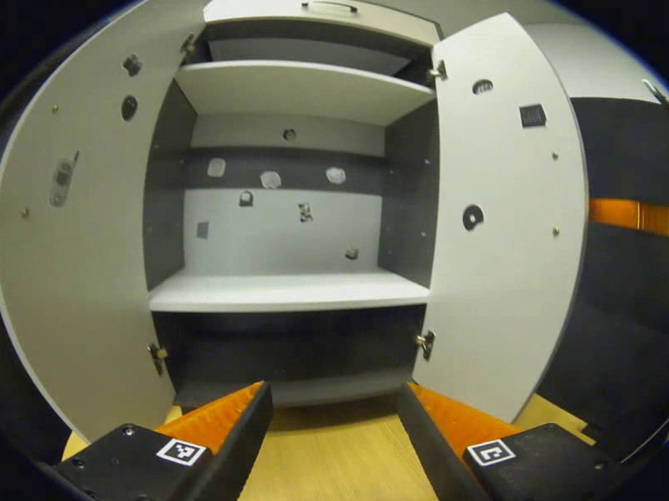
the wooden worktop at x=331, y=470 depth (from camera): 11.0 inches
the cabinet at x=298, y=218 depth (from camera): 24.5 inches
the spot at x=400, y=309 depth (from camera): 19.6 inches
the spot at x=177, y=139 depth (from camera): 16.6 inches
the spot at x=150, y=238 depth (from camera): 13.9 inches
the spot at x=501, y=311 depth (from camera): 10.3 inches
